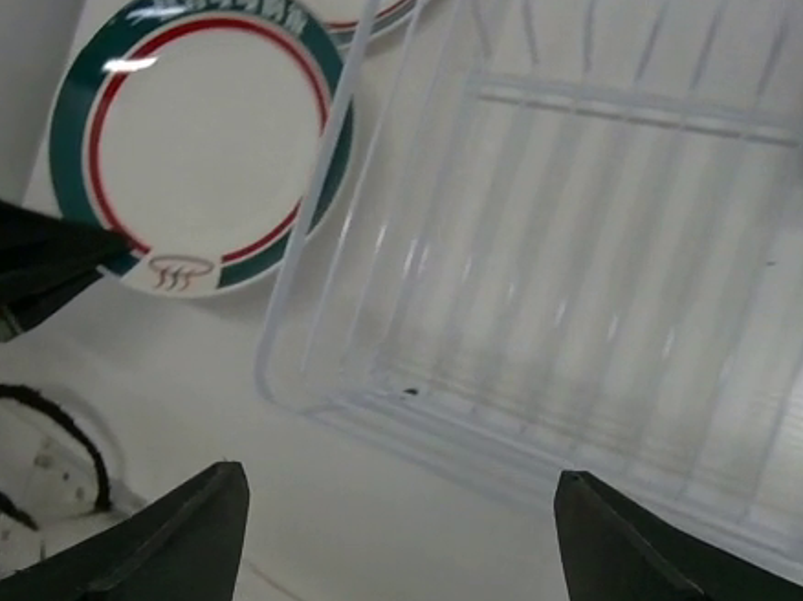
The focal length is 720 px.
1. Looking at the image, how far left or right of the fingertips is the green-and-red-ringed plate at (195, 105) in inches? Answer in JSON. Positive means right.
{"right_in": -5.1}
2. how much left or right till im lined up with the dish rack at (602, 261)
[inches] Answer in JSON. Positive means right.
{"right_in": 4.5}
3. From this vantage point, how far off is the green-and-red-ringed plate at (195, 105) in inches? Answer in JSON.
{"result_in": 18.0}
